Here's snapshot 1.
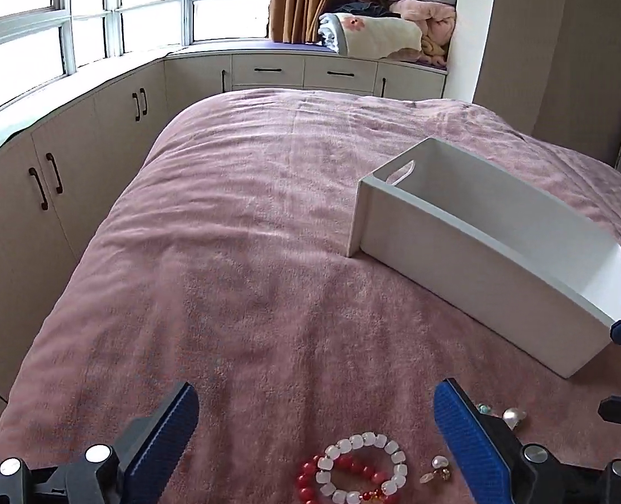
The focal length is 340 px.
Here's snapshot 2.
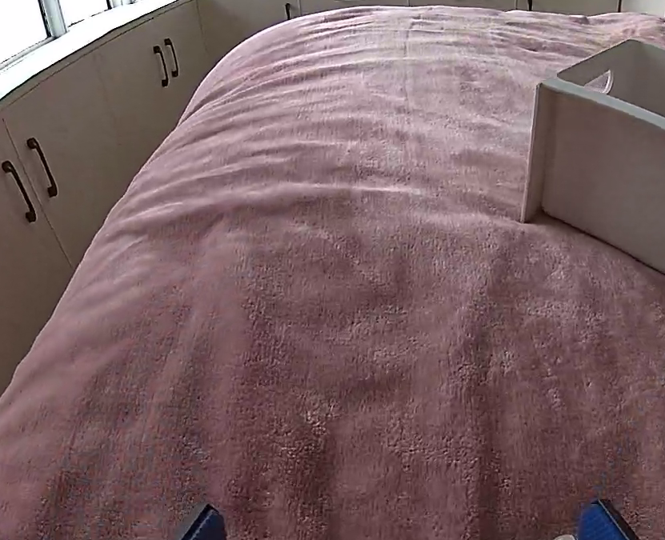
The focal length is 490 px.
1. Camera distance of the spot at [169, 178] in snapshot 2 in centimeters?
The spot at [169, 178] in snapshot 2 sits about 39.1 cm away.
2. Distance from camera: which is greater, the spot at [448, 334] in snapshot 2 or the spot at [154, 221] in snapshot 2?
The spot at [154, 221] in snapshot 2 is more distant.
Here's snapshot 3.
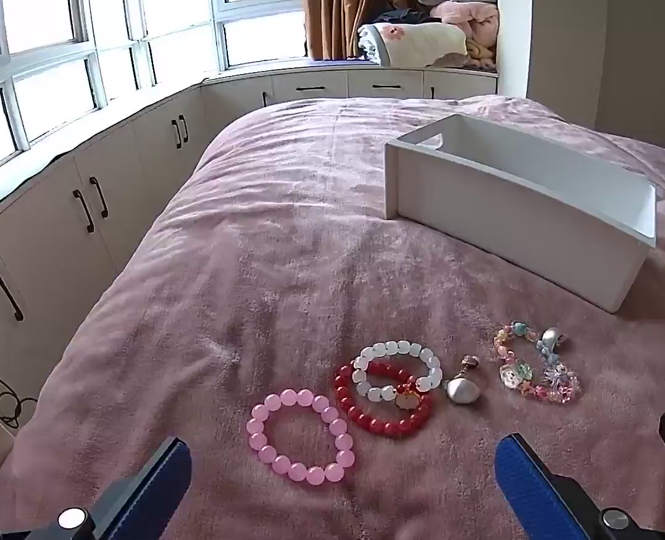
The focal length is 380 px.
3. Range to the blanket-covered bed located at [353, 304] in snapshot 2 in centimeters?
I'd estimate 24.7 cm.
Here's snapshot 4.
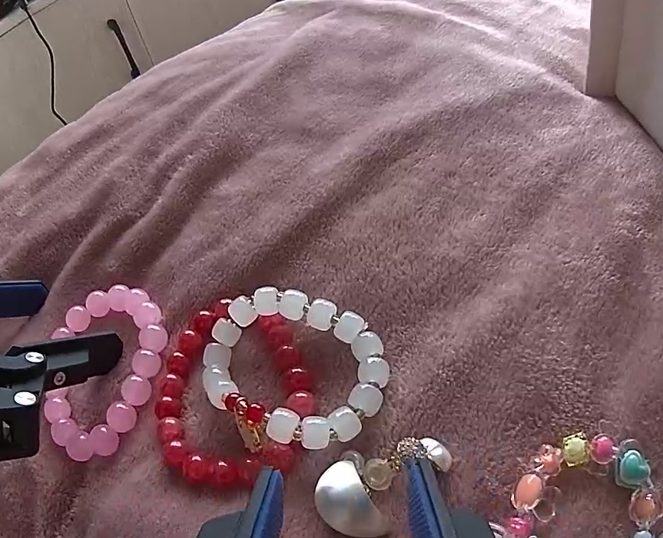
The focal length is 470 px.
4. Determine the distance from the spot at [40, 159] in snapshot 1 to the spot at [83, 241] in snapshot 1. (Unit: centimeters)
It comes to 33.8 cm.
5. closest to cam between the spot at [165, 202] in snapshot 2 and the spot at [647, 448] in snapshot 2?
The spot at [647, 448] in snapshot 2 is closer.
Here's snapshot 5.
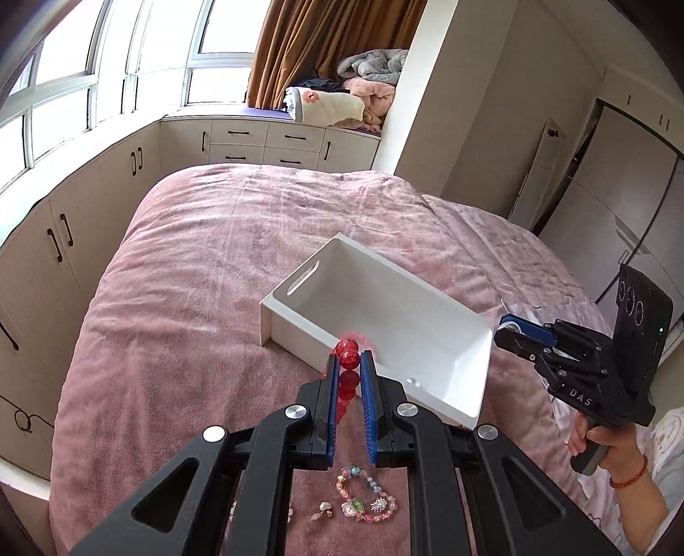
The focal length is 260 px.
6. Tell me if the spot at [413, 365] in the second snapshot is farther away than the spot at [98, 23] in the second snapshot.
nope
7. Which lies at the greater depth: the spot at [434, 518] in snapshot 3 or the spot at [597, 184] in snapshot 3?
The spot at [597, 184] in snapshot 3 is the more distant one.
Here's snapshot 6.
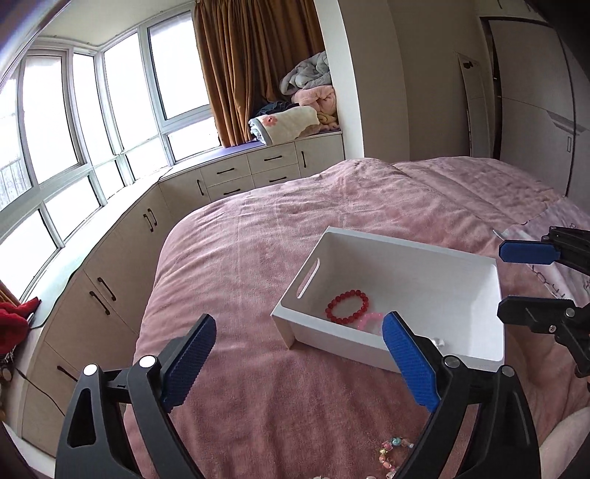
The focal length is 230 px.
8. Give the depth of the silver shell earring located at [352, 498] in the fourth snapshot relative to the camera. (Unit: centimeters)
Approximately 12.0 cm.
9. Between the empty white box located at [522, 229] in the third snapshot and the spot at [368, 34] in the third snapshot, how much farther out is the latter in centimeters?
It's 125.1 cm farther away.
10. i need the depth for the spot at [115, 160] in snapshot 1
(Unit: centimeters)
That's 109.7 cm.
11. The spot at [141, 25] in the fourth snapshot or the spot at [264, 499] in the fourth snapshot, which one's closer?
The spot at [264, 499] in the fourth snapshot is closer.
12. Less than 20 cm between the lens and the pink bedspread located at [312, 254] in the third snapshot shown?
nope
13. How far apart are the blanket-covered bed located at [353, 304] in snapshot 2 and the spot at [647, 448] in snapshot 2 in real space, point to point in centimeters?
Approximately 15.7 cm.
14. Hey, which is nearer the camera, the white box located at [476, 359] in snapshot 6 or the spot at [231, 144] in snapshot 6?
The white box located at [476, 359] in snapshot 6, I think.
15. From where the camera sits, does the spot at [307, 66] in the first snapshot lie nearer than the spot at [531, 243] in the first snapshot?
nope
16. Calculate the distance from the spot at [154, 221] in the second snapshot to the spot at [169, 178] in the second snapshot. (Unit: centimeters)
About 6.7 cm apart.
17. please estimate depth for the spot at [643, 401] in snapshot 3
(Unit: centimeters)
Maybe 21.8 cm.
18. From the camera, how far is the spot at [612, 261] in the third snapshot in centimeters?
Around 27.9 cm.
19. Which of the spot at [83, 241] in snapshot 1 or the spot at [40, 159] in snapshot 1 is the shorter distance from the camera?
Should be the spot at [40, 159] in snapshot 1.
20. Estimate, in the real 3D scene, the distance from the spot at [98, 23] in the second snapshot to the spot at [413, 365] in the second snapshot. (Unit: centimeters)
Estimated: 173.2 cm.
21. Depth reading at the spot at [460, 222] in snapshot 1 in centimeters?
I'd say 27.4 cm.
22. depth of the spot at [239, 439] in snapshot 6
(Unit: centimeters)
The camera is 21.5 cm from the spot at [239, 439] in snapshot 6.
